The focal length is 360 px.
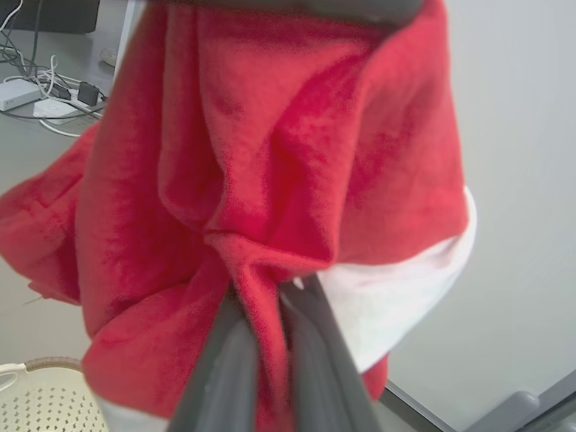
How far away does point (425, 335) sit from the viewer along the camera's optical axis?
2.096 ft

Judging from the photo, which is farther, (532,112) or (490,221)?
(490,221)

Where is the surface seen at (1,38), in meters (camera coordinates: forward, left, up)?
(1.336, 1.110, 0.692)

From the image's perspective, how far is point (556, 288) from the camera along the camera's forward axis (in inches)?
20.64

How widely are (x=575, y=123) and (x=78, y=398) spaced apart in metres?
0.710

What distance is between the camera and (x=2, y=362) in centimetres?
50.9

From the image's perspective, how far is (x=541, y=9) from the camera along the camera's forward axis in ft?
1.454

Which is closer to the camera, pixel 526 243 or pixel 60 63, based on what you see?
pixel 526 243

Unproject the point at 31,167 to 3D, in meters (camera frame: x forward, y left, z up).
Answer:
(0.867, 0.637, 0.121)

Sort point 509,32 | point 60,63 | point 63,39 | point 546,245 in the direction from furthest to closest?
point 63,39
point 60,63
point 546,245
point 509,32

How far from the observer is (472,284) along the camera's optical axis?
579 mm

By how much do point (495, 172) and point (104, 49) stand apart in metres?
1.850

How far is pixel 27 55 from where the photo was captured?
1.313 metres

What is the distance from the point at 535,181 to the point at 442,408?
1.459 ft

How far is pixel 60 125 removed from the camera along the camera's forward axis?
106.3 cm

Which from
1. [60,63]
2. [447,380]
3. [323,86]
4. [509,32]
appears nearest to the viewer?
[323,86]

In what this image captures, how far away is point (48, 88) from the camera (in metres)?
1.161

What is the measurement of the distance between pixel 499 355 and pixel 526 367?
42 millimetres

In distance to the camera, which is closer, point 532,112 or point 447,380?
point 532,112

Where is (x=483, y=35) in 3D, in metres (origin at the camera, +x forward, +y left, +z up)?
(0.479, -0.257, 0.239)

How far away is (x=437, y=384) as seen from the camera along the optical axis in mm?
657

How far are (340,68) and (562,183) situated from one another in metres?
0.548

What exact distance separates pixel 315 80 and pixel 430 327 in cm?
64.9
